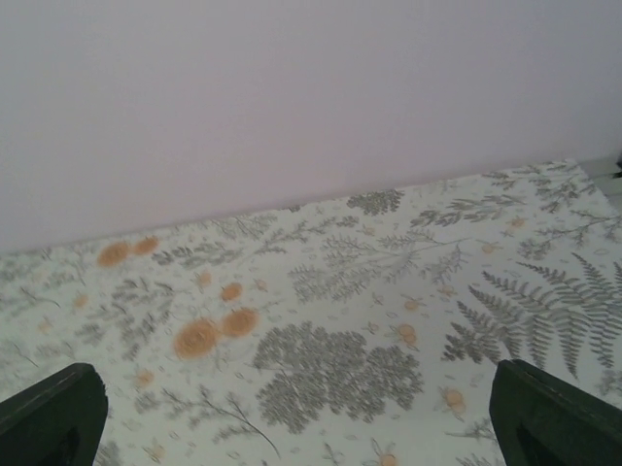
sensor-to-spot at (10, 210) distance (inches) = 18.4
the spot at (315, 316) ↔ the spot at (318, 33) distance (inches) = 9.2
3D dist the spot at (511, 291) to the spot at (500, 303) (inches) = 0.6
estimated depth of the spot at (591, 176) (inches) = 16.5
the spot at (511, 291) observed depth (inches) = 13.0
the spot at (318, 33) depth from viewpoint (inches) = 13.5
